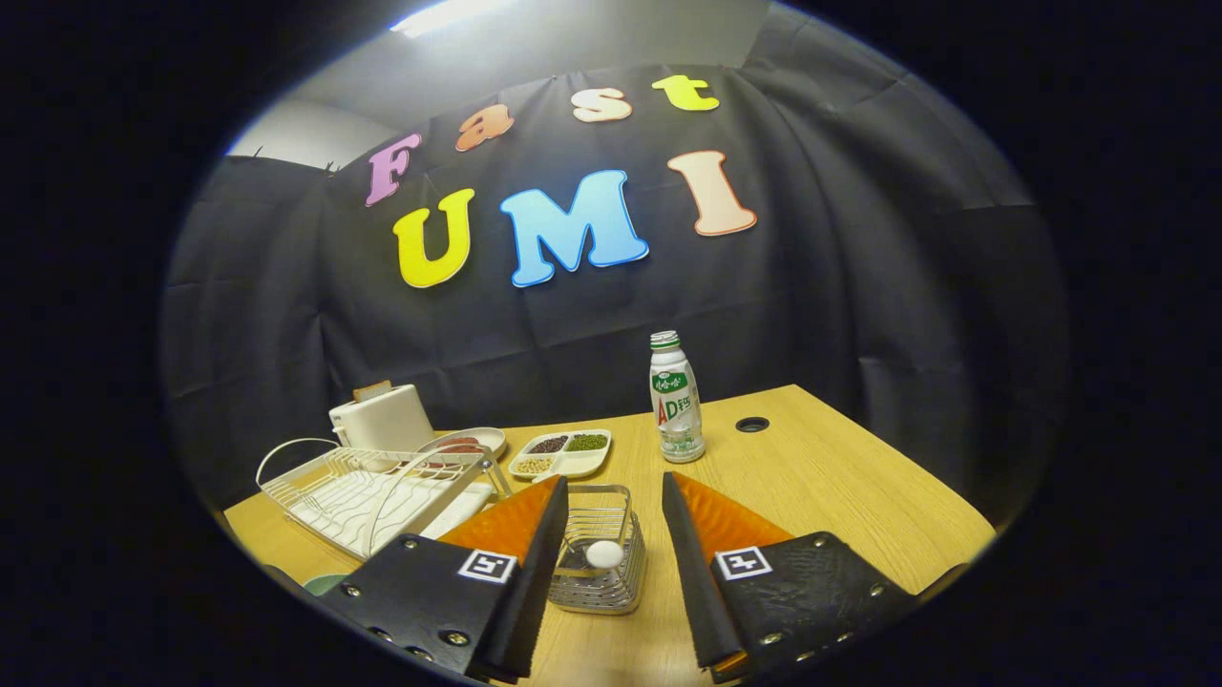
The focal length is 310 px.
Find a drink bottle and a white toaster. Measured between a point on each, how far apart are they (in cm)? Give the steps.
Drink bottle: at (676, 399), depth ~ 37.3 cm
White toaster: at (382, 417), depth ~ 47.6 cm
Difference across the image ~ 54.1 cm
Depth difference = 47.6 - 37.3 = 10.3 cm
Total distance = sqrt(difference across the image**2 + depth difference**2) = sqrt(54.1**2 + 10.3**2) = 55.1 cm
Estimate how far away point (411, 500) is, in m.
0.33
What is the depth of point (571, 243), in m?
0.69
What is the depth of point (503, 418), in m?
0.76
